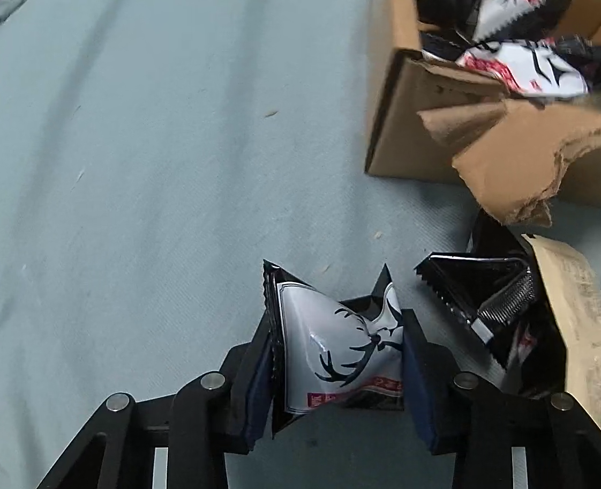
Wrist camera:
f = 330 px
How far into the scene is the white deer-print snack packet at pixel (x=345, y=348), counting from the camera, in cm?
~8.7 centimeters.
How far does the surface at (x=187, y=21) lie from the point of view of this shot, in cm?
~17.8 centimeters.
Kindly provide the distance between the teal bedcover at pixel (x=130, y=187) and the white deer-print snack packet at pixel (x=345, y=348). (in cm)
~12.5 centimeters.
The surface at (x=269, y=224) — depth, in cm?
~13.9 centimeters.
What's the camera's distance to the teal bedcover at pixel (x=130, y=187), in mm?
~146 millimeters.
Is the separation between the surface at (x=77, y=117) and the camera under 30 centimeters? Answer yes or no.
Yes.
